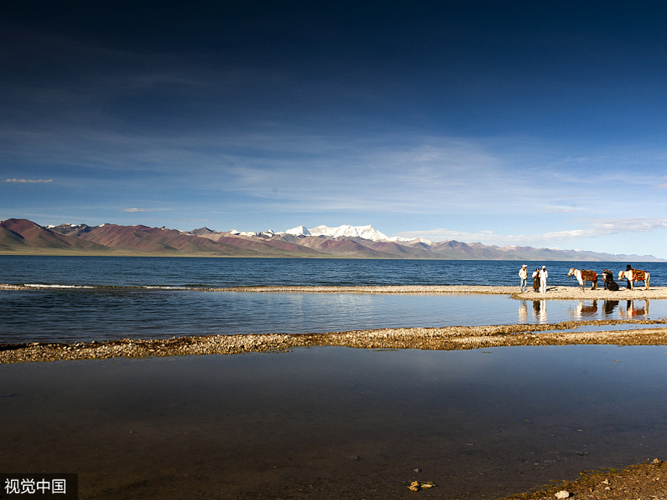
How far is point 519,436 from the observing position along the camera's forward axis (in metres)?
9.23

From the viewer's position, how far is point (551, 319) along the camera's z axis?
2906cm

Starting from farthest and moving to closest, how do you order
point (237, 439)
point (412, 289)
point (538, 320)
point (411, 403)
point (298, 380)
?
point (412, 289)
point (538, 320)
point (298, 380)
point (411, 403)
point (237, 439)

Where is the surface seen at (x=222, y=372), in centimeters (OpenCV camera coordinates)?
(-343, 379, 1497)

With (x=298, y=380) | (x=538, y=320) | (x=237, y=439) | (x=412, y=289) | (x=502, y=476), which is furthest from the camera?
(x=412, y=289)

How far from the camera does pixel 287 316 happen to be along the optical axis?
1250 inches

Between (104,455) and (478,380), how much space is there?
31.6 ft

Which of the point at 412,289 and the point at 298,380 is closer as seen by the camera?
the point at 298,380

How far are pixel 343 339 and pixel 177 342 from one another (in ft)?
22.6

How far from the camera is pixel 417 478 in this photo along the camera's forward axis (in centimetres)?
754

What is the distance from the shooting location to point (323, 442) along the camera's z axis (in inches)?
358

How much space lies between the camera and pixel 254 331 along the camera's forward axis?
24.9m

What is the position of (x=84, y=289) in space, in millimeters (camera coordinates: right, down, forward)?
(-29132, 4694, 57402)

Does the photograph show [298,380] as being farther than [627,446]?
Yes

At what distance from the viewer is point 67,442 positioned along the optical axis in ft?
30.0

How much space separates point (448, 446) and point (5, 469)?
752 centimetres

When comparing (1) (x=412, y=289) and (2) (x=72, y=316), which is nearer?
(2) (x=72, y=316)

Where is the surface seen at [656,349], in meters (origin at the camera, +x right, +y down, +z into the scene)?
(12.57, 3.89, 18.25)

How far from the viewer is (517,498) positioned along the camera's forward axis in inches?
269

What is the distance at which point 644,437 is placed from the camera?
9.04 meters

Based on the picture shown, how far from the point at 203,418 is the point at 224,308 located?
26.6 meters

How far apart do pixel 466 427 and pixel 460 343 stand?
10.0 m

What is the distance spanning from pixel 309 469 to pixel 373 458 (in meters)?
1.16
